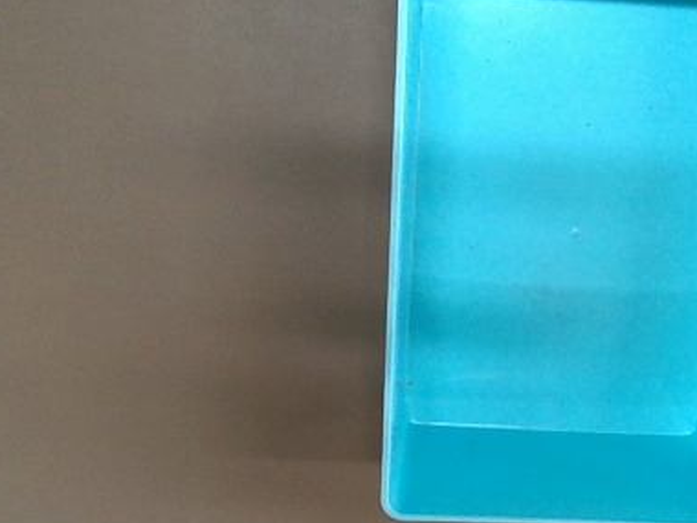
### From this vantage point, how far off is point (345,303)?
49.3 cm

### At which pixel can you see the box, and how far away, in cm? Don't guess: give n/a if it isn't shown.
(586,215), 45.9 cm

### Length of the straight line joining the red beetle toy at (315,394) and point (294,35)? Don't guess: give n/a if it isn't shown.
n/a

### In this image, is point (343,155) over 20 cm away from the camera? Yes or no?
yes

